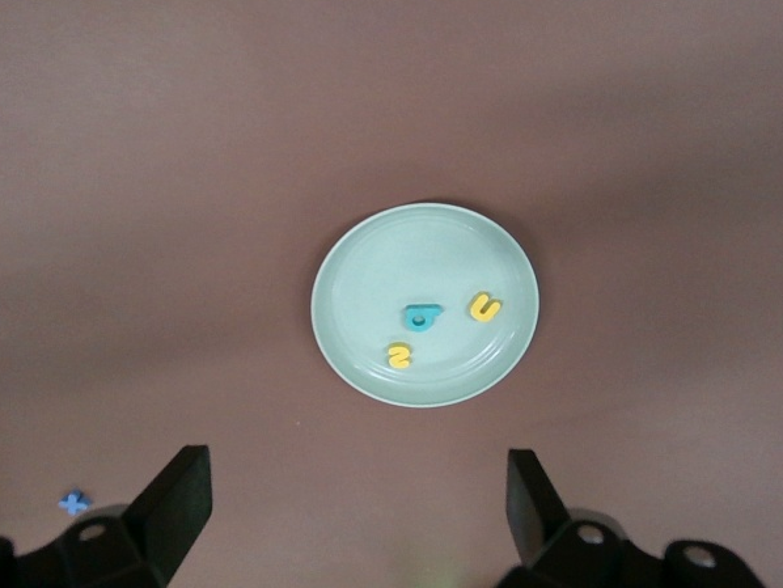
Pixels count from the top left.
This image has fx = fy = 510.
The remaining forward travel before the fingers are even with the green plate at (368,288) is 0.29 metres.
